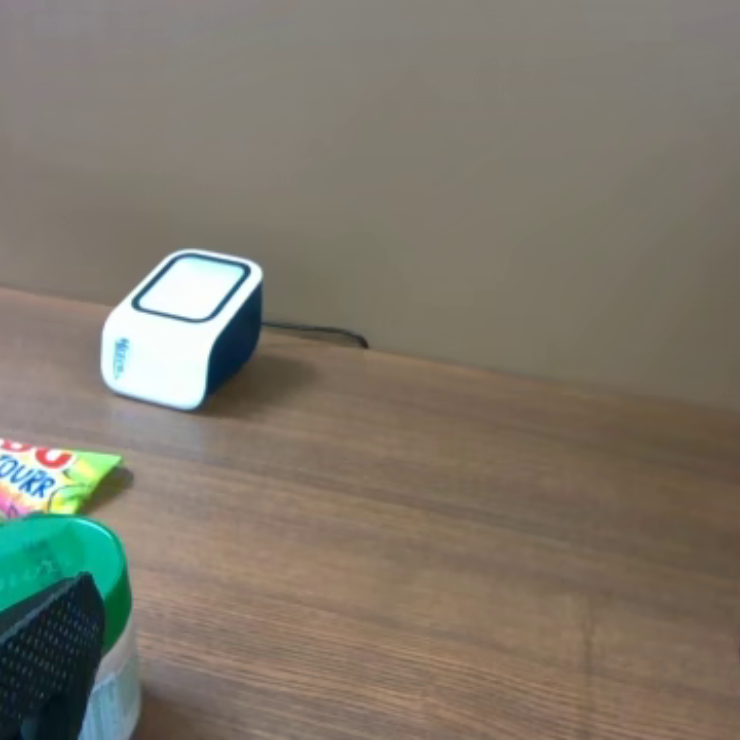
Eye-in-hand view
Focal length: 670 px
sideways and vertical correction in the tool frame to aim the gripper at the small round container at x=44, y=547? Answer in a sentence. It's 138 millimeters left and 87 millimeters down in the gripper's frame.
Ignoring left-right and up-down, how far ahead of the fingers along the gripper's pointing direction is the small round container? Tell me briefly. 118 millimeters from the fingertips.
